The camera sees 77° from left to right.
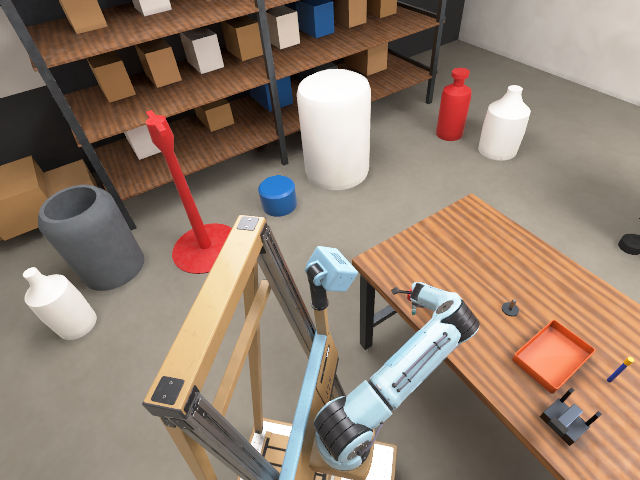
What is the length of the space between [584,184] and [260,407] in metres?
3.37

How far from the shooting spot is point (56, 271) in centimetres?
325.3

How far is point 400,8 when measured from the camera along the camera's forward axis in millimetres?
4440

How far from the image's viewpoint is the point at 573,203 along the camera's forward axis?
3.39 metres

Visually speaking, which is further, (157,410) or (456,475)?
(456,475)

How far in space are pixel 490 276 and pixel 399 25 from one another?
10.550 feet

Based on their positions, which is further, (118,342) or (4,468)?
(118,342)

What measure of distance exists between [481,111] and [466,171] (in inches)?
45.73

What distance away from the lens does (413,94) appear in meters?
4.89

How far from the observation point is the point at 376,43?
380.3 centimetres

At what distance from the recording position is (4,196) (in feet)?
10.33

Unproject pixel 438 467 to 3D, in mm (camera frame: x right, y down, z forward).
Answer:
(619, 1189, 2098)

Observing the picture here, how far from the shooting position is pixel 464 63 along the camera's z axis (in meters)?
5.39

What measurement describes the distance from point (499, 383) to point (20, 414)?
8.929ft

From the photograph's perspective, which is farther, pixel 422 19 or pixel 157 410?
pixel 422 19

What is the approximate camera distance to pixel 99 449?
2.27 m

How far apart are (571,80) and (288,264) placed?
4266mm

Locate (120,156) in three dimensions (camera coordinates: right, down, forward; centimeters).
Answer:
(-186.6, -78.1, 375.6)

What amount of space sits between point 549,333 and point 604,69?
4276mm

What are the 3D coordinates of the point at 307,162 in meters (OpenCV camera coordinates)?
(-0.114, -0.709, 3.675)

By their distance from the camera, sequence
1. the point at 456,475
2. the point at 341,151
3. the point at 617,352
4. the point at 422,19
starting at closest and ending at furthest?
the point at 617,352 → the point at 456,475 → the point at 341,151 → the point at 422,19

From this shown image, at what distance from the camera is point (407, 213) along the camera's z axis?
11.302 feet

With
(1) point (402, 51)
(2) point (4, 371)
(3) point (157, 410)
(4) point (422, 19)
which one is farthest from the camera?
(1) point (402, 51)
